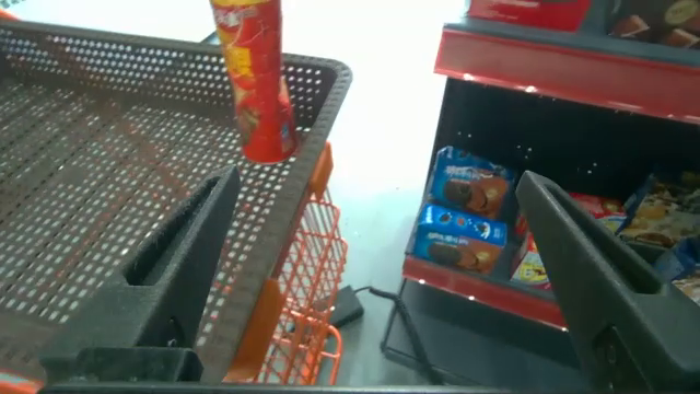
Input: Next, the distance between the surface at (85, 250) and the surface at (520, 45). (Unit: inches) Return JSON.
Output: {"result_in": 17.4}
Input: From where this photo was taken, how far away is the surface at (231, 79)? (Unit: inches) Return JSON.
Output: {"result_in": 12.8}
Input: Give the depth of the surface at (520, 45) relative to the camera. (Unit: inches) Return JSON.
Output: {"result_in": 12.4}
Input: Estimate the camera's range to the surface at (98, 210). (Unit: inches) Return JSON.
Output: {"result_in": 14.1}
Input: How far is it from the surface at (41, 309) over to the surface at (42, 246)? (Unit: inches) Return JSON.
Output: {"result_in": 2.6}
Input: Depth estimate for the surface at (42, 246), please. (Unit: inches) Return JSON.
Output: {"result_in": 13.1}
Input: The surface at (41, 309) — depth? (Unit: inches) Return JSON.
Output: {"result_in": 11.8}
